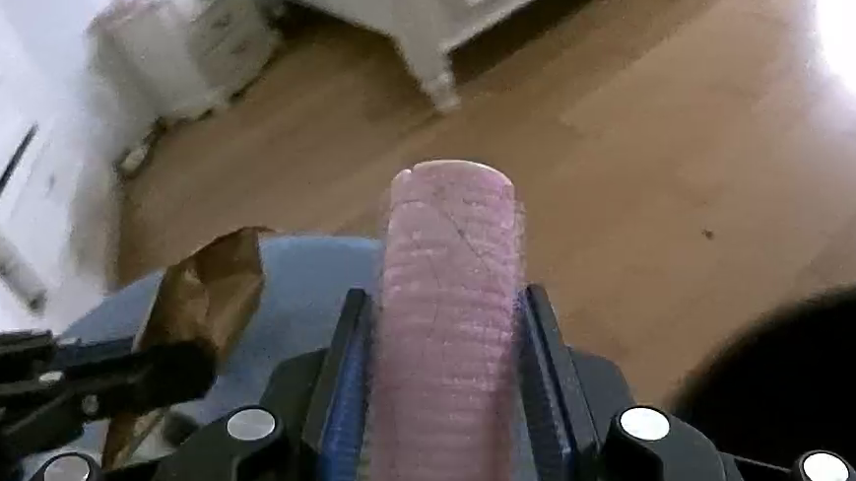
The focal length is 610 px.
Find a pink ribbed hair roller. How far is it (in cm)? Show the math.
Position in the image: (440, 418)
Endpoints: (375, 347), (513, 355)
Size in pixels = √((513 - 375)² + (355 - 347)²) = 138 px
True size ≈ 2.7 cm
Depth = focal length · true size / size in pixels = 610 · 2.7 / 138 = 11.9 cm
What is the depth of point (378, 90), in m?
2.004
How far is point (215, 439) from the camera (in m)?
0.083
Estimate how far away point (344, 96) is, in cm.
210.1
